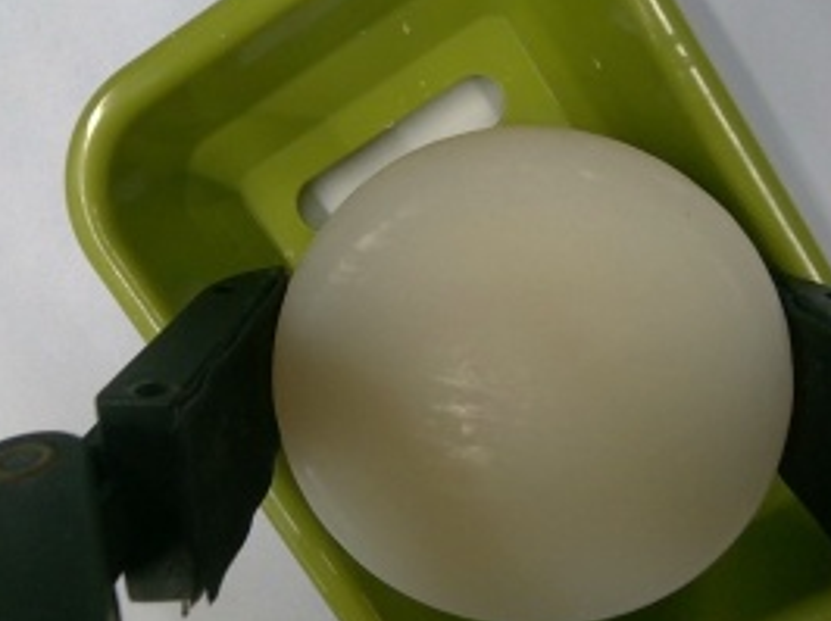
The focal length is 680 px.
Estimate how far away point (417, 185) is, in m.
0.077
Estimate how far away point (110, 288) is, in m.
0.101
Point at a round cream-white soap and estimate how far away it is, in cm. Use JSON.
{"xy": [532, 372], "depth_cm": 7.3}
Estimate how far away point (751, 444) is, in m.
0.075
